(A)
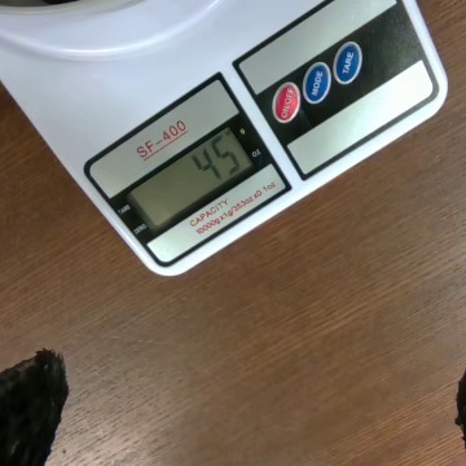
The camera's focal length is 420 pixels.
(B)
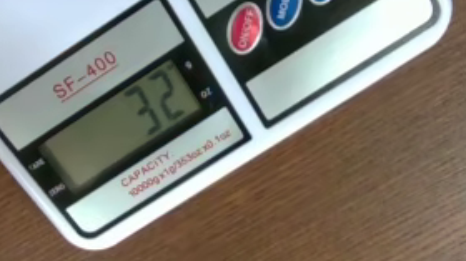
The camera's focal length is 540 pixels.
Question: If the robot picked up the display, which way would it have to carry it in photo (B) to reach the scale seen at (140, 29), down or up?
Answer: up

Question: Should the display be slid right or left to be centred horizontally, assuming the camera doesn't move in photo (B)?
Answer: right

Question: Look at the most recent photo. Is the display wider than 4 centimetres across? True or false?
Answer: false

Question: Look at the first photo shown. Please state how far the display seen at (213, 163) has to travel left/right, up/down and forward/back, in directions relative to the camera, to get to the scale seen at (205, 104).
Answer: left: 0.2 centimetres / up: 2.2 centimetres / back: 0.9 centimetres

